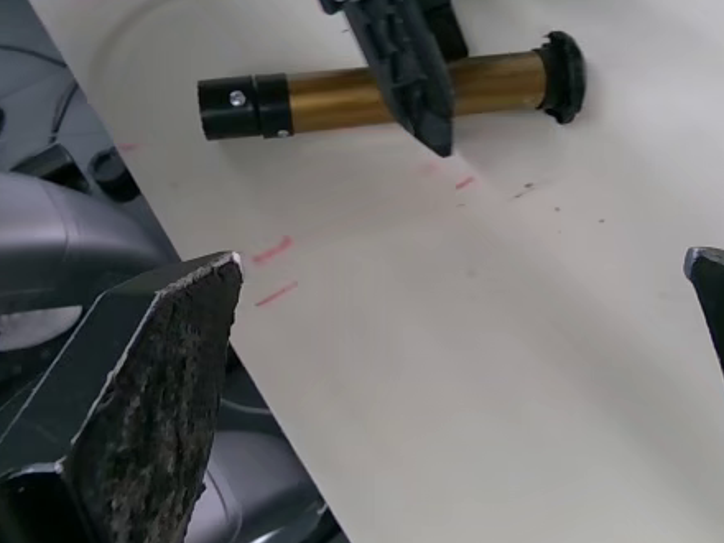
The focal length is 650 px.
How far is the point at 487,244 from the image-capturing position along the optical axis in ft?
0.979

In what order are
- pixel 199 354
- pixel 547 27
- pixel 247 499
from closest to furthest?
pixel 199 354 → pixel 547 27 → pixel 247 499

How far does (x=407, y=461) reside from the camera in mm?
264

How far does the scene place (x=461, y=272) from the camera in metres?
0.294

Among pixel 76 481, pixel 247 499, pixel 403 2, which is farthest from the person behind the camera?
pixel 247 499

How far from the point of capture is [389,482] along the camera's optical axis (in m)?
0.261

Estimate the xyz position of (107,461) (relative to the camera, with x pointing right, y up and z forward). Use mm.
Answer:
(-24, -18, 63)

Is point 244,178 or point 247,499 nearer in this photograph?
point 244,178

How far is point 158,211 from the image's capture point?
0.313m

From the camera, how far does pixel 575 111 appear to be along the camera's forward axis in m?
0.310

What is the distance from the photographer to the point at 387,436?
26.9cm

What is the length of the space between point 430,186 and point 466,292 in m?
0.057

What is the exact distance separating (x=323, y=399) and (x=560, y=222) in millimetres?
137

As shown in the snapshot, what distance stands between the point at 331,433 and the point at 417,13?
0.176 meters

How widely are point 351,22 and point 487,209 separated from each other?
0.108 meters

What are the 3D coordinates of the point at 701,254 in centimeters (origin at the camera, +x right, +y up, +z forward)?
(5.3, 0.3, 9.6)

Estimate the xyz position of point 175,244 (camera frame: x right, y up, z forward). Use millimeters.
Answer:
(-87, 13, 305)

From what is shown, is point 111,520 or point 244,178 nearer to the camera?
point 111,520

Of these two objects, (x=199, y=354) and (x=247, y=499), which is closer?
(x=199, y=354)

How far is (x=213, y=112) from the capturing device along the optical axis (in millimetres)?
292

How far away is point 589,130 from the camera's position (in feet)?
1.051

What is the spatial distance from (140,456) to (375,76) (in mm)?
233

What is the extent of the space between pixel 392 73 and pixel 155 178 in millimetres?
131
